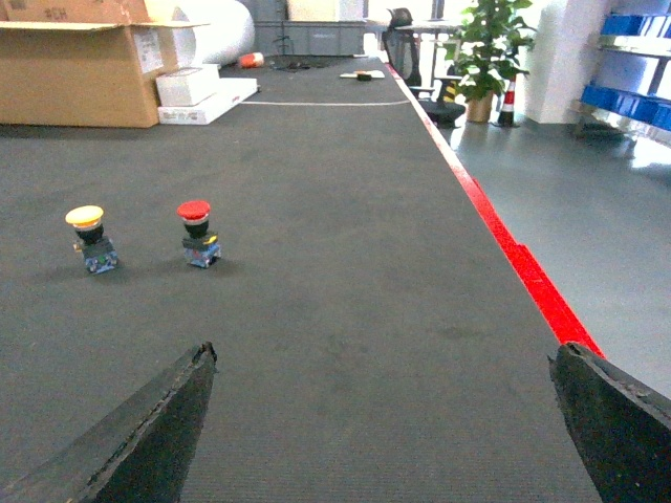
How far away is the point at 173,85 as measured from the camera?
1136 millimetres

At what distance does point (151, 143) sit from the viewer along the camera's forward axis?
3.366ft

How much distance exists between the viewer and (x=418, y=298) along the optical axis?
490 millimetres

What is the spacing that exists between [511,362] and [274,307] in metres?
0.249

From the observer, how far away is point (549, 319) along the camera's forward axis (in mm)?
463

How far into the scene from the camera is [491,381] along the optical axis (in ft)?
1.247

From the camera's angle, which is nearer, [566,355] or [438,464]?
[566,355]

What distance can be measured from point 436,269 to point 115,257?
40.7 cm

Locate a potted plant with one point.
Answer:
(484, 43)

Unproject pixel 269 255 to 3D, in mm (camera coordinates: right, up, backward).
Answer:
(-98, 7, -567)

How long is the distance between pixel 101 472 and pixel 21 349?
17.49 inches

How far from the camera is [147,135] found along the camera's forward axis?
1081 mm

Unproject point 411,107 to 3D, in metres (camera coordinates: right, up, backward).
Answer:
(0.228, 0.512, -1.404)

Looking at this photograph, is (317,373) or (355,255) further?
(355,255)

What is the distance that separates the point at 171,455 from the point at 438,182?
796 mm

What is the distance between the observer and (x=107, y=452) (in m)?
0.066

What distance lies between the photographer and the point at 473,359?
1.324 feet
